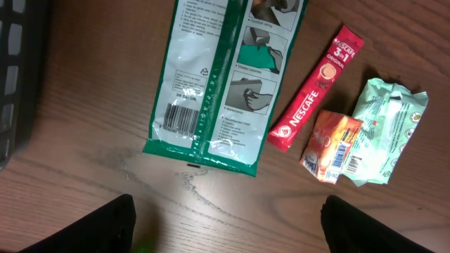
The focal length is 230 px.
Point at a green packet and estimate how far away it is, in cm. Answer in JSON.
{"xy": [389, 109], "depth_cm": 26.2}
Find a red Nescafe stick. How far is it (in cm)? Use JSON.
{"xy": [347, 44], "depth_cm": 25.5}
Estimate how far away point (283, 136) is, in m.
0.274
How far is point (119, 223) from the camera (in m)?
0.086
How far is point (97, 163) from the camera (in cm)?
27.9
